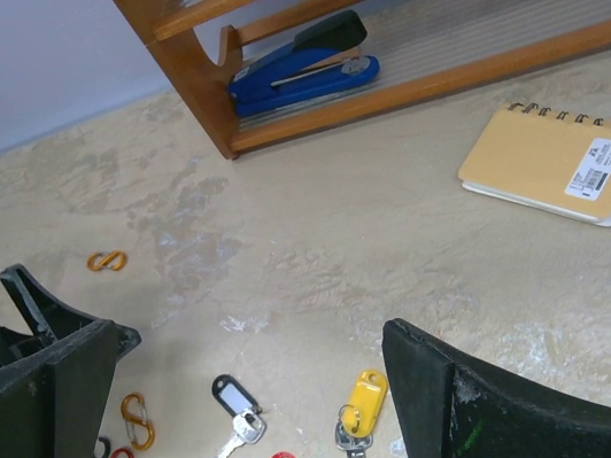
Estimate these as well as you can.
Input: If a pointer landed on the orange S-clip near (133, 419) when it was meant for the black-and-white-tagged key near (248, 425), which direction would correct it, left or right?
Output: right
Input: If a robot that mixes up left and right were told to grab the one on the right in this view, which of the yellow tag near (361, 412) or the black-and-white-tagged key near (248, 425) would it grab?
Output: the black-and-white-tagged key
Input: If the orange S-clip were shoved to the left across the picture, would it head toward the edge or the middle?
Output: the edge
